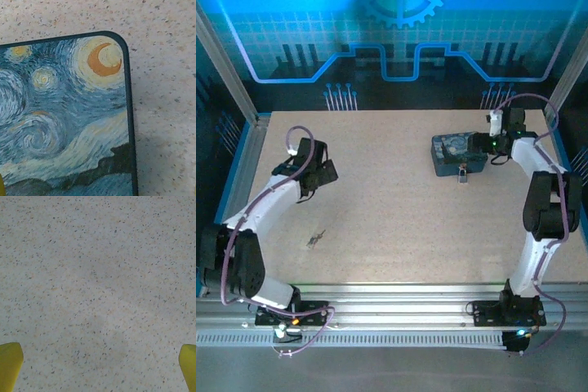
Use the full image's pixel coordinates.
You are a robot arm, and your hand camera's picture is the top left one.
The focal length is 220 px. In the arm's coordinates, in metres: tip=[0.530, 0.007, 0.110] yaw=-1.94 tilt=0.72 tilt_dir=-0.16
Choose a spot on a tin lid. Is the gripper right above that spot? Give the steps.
Tin lid: at (27, 126)
Going straight down, the gripper lands at: (106, 179)
Error right in the image ≈ -0.045 m
Error up in the image ≈ 0.028 m
Image right, in the arm's axes = (cos(yaw), sin(yaw)) = (cos(-1.94), sin(-1.94)) = (-0.361, -0.933)
Image up, in the arm's axes = (-sin(yaw), cos(yaw)) = (0.933, -0.361)
Move = error right * image right + error up * image up = -0.045 * (-0.361, -0.933) + 0.028 * (0.933, -0.361) = (0.042, 0.032) m
Goal = tip + move = (0.530, 0.007) + (0.042, 0.032) = (0.572, 0.039) m
Distance to move = sqrt(0.042^2 + 0.032^2) = 0.053 m
Lined up (within 0.02 m)? 0.053 >= 0.02, so no
